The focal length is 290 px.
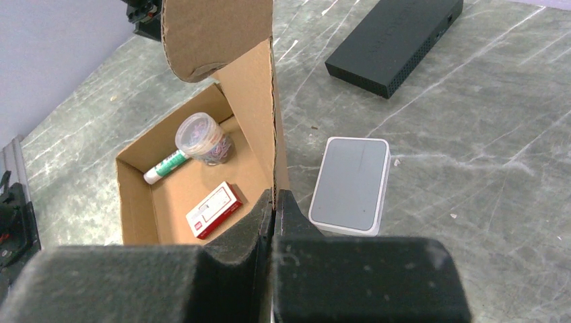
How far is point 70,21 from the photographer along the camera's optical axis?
67.6 cm

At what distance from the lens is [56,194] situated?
1.796 feet

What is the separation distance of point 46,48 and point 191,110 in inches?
21.05

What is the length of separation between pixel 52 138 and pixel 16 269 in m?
0.304

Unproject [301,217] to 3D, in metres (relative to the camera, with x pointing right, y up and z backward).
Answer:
(0.004, -0.020, -0.102)

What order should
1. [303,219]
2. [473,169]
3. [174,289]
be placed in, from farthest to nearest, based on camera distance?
1. [473,169]
2. [303,219]
3. [174,289]

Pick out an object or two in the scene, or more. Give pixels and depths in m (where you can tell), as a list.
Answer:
- cardboard [249, 100]
- black slab [394, 40]: 0.364 m
- small white case [351, 183]: 0.302 m

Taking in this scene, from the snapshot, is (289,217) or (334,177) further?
(334,177)

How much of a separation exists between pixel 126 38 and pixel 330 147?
0.720m

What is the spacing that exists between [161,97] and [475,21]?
523 millimetres

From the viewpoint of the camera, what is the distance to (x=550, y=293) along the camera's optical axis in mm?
222

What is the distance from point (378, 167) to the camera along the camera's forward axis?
0.299m

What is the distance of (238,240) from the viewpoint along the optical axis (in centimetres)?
8.1

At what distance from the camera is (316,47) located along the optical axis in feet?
1.484

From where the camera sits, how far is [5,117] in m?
0.694

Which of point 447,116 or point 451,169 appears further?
point 447,116

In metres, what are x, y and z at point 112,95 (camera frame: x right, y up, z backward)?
(-0.395, 0.144, -0.641)

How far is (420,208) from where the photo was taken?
28.6cm
